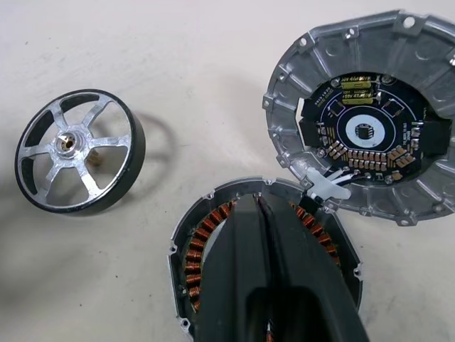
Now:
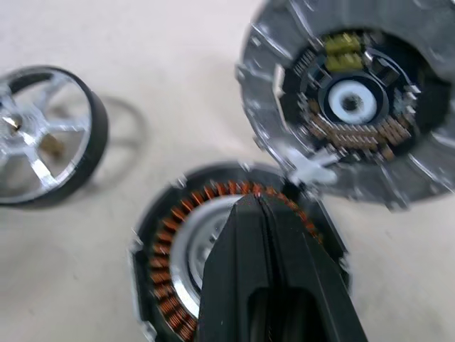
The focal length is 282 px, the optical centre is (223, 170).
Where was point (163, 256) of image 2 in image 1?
[195, 261]
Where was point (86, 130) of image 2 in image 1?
[127, 146]
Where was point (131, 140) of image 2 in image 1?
[163, 153]
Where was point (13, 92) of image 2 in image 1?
[64, 112]
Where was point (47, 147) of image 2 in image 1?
[91, 160]
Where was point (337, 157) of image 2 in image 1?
[351, 176]
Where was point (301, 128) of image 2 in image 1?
[320, 151]
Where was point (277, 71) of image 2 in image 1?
[299, 102]
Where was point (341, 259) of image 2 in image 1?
[355, 268]
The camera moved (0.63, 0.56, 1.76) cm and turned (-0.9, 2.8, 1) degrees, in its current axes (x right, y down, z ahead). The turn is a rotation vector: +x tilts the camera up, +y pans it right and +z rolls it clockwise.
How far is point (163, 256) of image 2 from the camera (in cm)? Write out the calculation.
Match in image 1: (195, 261)
Lens distortion: small
Without the rotation = (195, 261) rotated by (0.9, -2.8, -1) degrees = (183, 257)
Shift in x = 183 − 163 = 20 px
Pixels from centre = 183 − 223 = -40 px
Depth = (focal length × move right − pixels from centre × move ahead) / shift = (282 × 0.63 − (-40) × 1.76) / 20 = (177.66 − (-70.4)) / 20 = 248.06 / 20 = 12.4 cm
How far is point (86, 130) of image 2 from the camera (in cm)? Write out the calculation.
Match in image 1: (127, 146)
Lens distortion: small
Without the rotation = (127, 146) rotated by (0.9, -2.8, -1) degrees = (111, 143)
Shift in x = 111 − 86 = 25 px
Pixels from centre = 111 − 223 = -112 px
Depth = (focal length × move right − pixels from centre × move ahead) / shift = (282 × 0.63 − (-112) × 1.76) / 25 = (177.66 − (-197.12)) / 25 = 374.78 / 25 = 15.0 cm
